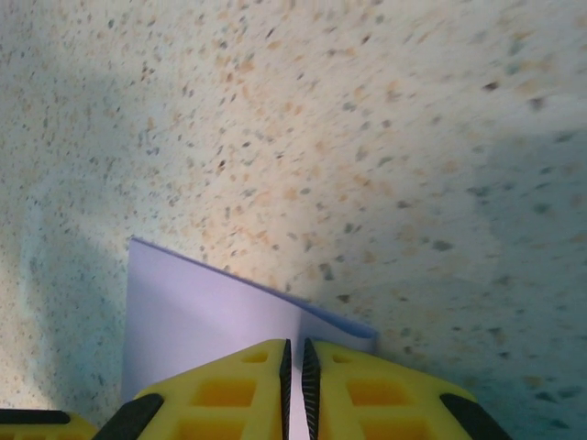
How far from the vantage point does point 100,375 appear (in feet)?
0.502

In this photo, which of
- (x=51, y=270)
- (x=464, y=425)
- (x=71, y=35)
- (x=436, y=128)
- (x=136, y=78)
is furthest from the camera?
(x=51, y=270)

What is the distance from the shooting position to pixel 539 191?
65 mm

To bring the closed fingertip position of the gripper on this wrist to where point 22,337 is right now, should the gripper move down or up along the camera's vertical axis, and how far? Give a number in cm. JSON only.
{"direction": "down", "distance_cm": 2.8}

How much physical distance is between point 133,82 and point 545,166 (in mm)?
127

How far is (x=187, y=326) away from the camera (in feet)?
0.394

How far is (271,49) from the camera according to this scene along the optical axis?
0.094 metres

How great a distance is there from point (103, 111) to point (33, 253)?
9.3 centimetres

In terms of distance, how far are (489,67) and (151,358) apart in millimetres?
137

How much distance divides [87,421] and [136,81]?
0.151m

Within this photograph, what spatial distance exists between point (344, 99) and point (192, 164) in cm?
5.4

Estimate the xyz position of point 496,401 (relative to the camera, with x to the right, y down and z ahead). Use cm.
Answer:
(4.1, 3.6, 7.1)

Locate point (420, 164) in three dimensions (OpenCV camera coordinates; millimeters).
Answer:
(27, -13, 76)

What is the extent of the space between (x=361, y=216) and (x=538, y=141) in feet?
0.122

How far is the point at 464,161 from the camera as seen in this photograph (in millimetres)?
71

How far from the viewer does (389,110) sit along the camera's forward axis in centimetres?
7.9

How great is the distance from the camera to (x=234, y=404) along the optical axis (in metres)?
0.071

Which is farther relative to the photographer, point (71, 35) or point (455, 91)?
point (71, 35)

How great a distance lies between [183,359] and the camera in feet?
0.401

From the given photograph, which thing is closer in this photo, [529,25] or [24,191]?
[529,25]

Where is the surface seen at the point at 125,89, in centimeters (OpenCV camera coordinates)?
(-6.2, -4.9, 12.9)

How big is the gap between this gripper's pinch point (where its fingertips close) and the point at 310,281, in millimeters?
20

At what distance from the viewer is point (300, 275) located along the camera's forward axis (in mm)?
94

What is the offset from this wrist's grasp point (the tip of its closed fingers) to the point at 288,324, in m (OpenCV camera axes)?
(-0.003, -0.007, 0.005)

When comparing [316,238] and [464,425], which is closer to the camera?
[464,425]

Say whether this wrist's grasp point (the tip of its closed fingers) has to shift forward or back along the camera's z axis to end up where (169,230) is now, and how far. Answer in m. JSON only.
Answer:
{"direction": "forward", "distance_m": 0.029}

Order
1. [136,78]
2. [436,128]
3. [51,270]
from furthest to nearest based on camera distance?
[51,270]
[136,78]
[436,128]
